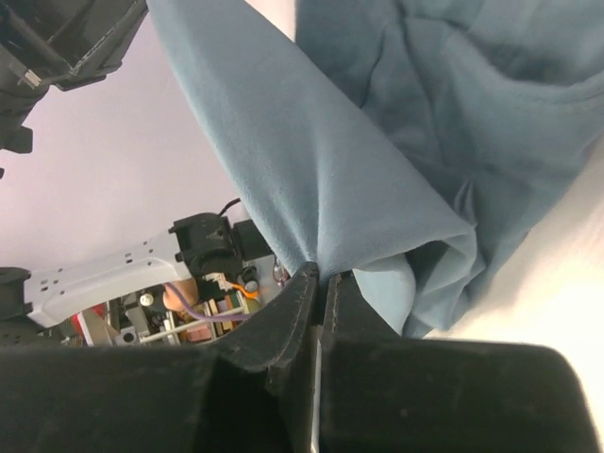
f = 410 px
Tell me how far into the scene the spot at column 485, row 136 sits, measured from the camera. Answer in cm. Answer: 17.5 centimeters
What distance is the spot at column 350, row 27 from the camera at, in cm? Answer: 23.2 centimeters
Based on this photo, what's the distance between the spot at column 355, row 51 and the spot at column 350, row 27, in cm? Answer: 1.3 centimeters
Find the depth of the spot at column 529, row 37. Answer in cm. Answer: 14.8 centimeters
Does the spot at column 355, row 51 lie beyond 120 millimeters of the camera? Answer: Yes
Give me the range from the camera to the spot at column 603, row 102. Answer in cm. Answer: 12.5 centimeters
